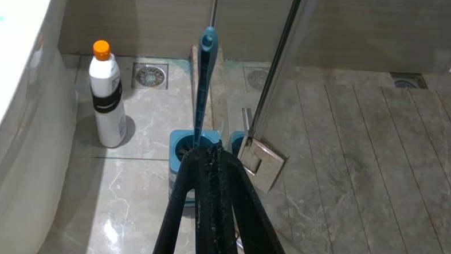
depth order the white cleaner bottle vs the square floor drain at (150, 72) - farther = the square floor drain
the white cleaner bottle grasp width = 56 mm
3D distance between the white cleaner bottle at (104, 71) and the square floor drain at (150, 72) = 289 mm
